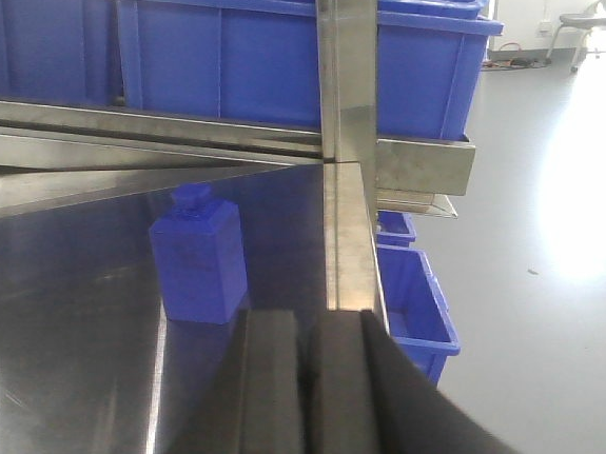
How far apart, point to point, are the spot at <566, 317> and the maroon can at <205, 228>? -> No maroon can in this image.
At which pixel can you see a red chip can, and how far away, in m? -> Red chip can not visible.
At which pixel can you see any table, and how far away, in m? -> <347, 248>, 0.42m
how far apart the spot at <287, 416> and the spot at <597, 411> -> Approximately 1.34m.
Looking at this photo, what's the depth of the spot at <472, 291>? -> Approximately 1.62m.
